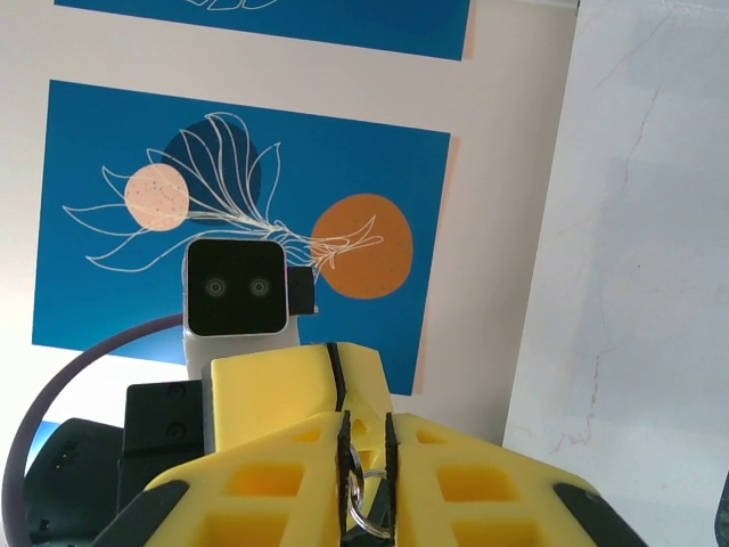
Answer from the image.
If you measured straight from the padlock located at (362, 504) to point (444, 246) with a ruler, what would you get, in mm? 577 mm.
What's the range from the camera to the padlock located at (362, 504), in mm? 130 mm.
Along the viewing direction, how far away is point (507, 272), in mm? 683 mm.
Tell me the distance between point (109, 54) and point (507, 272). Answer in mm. 682 mm.
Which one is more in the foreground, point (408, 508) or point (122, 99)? Point (408, 508).
